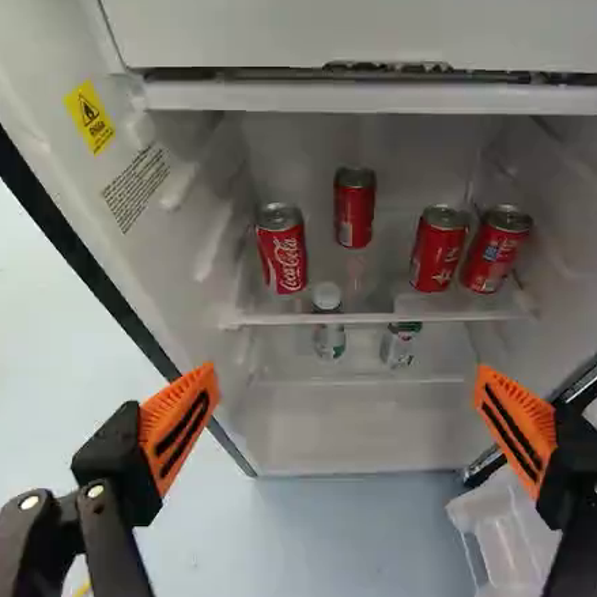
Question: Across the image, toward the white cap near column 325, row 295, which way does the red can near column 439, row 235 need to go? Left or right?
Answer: Left

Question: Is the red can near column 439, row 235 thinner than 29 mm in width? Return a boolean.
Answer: False

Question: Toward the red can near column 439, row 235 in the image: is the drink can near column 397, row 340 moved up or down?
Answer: Up

